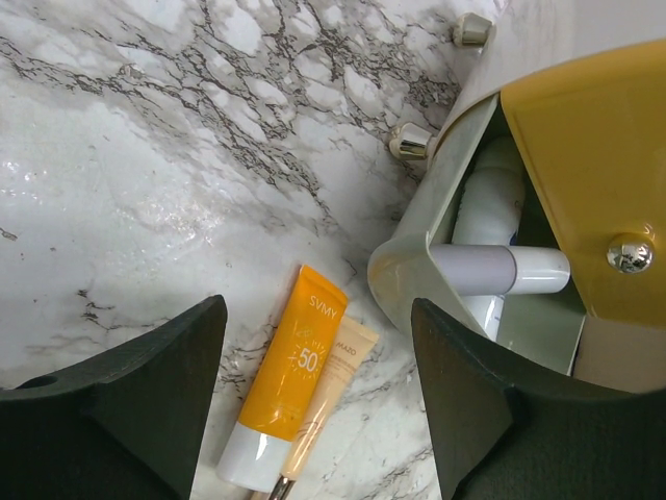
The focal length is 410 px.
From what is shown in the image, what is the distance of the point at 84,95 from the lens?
0.528 ft

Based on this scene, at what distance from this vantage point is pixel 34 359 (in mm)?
156

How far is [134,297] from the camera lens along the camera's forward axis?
0.179 metres

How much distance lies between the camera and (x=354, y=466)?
0.285 m

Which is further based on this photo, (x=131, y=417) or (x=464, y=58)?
(x=464, y=58)

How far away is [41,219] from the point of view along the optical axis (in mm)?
154

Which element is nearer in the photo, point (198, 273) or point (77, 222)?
point (77, 222)

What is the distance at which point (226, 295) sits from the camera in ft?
0.687

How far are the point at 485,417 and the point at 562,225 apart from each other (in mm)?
193

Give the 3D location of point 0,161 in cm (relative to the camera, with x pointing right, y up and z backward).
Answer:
(-12.1, 3.3, -14.5)

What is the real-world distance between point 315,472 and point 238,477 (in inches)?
3.00

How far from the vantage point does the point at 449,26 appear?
32.7cm

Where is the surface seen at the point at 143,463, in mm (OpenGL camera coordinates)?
(-41, -44, -85)

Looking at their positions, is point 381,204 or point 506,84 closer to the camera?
point 506,84

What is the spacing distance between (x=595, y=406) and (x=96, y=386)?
7.5cm

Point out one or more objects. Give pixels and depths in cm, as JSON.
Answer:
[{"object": "orange tube", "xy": [283, 389], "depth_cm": 21.5}, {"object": "thin beige tube", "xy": [331, 389], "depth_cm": 24.1}]

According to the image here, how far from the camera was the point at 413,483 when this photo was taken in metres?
0.336

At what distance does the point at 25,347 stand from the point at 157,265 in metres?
0.057
